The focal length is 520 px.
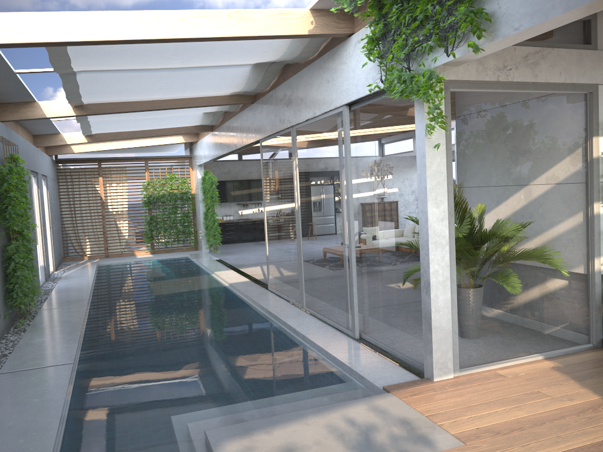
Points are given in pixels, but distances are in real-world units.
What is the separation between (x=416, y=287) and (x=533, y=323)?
1.21 meters

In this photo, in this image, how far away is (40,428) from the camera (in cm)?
412

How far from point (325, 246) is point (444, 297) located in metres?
2.41

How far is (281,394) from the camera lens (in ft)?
15.7

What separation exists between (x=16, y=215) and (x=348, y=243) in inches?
195

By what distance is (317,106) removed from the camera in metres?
6.73

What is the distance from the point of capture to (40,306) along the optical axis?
902 cm

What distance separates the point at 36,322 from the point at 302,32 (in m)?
5.79

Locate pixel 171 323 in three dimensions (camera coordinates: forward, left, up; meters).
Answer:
(7.63, 1.91, -1.43)

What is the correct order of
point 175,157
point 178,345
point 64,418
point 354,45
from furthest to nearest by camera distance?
point 175,157, point 178,345, point 354,45, point 64,418

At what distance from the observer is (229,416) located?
4.35m

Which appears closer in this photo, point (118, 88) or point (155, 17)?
point (155, 17)

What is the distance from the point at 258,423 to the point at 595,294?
11.9ft

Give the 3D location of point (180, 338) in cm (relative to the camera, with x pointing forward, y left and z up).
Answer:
(684, 159, -147)

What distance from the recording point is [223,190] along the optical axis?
18903 millimetres

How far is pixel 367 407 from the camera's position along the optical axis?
13.7ft

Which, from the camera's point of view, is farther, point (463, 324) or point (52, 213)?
point (52, 213)

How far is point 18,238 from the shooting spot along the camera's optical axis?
759 cm

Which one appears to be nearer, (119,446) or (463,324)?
(119,446)

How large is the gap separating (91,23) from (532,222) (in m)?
4.51

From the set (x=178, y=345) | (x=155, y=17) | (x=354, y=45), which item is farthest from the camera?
(x=178, y=345)

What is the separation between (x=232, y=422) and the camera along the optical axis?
13.9 feet

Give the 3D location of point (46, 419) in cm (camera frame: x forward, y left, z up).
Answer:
(428, 209, -159)
